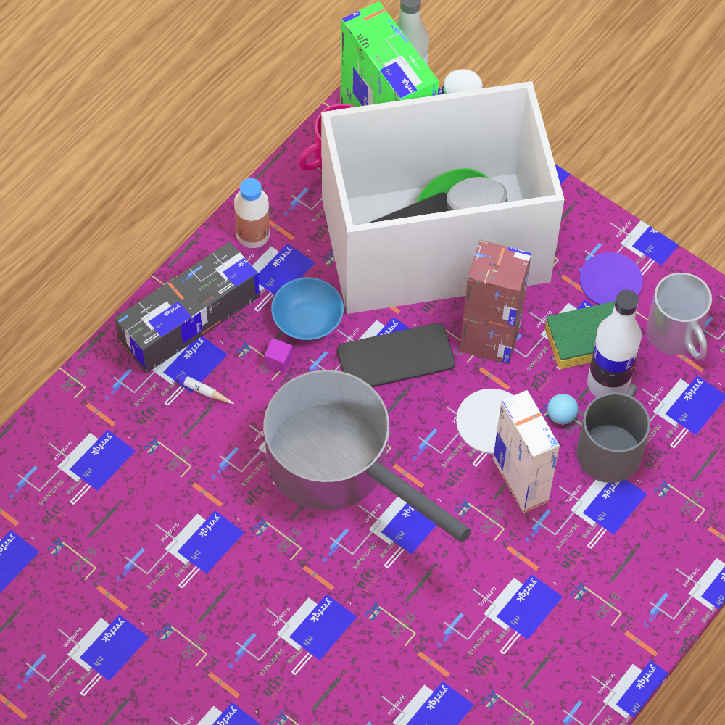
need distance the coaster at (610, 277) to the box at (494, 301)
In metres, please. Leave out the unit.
0.3

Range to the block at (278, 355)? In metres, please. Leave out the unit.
3.2

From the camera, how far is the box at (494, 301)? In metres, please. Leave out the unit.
3.1

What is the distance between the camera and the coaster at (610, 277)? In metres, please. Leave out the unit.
3.3

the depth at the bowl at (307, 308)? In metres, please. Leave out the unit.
3.3

